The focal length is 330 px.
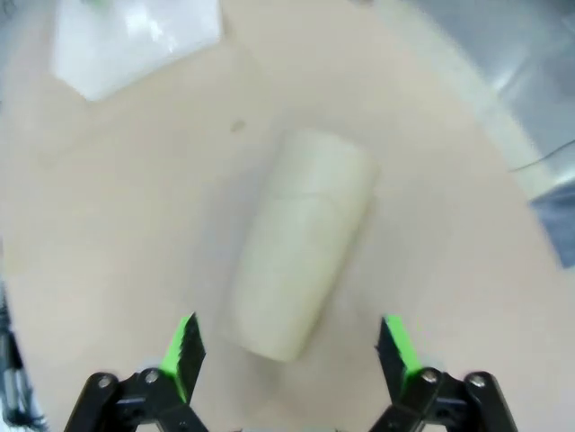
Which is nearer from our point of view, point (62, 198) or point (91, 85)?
point (62, 198)

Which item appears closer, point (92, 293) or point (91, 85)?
point (92, 293)

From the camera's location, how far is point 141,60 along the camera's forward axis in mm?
354

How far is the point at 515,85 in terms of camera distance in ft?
1.043

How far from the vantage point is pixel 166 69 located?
345mm

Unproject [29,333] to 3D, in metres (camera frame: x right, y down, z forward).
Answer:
(-0.299, 0.122, 0.275)

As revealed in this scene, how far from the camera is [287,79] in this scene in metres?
0.329

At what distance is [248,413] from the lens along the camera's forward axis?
25.1cm

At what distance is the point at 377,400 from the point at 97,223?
1.050 ft

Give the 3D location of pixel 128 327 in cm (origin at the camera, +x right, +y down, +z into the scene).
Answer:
(-15.2, 9.5, 27.3)

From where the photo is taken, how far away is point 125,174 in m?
0.312

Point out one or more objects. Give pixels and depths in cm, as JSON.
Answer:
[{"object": "basket", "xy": [136, 40], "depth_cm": 36.8}, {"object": "cup", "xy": [301, 244], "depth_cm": 21.3}]

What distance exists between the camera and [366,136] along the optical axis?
0.307 meters

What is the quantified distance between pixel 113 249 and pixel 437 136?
0.348 metres

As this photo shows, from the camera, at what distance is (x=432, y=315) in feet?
0.860

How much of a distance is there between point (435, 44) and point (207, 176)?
32.0cm

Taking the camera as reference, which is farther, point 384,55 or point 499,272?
point 384,55

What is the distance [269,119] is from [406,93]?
0.152 m
